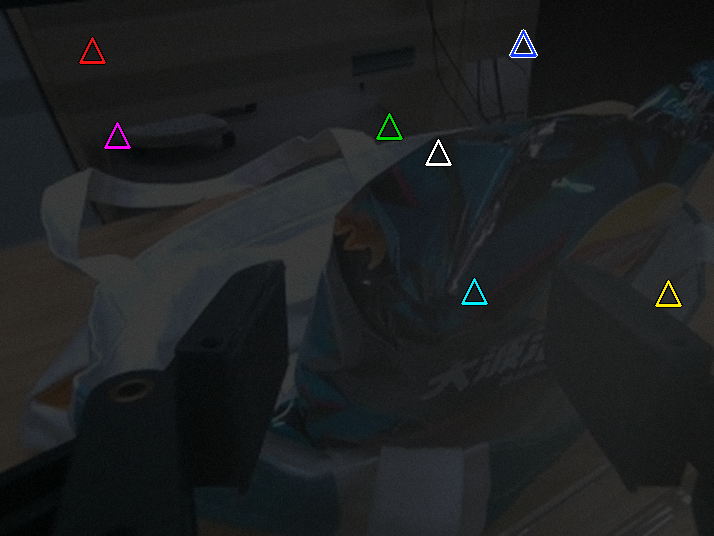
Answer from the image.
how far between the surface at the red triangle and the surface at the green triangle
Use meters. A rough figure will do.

1.1

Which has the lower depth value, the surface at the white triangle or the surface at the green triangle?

surface at the white triangle

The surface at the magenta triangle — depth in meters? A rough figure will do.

1.8

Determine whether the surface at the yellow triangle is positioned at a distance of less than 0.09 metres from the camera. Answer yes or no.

No.

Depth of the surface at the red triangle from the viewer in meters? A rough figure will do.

1.1

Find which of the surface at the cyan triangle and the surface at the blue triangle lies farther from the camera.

surface at the blue triangle

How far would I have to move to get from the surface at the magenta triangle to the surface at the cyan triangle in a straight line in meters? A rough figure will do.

1.9

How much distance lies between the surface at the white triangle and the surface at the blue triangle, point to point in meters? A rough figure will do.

1.7

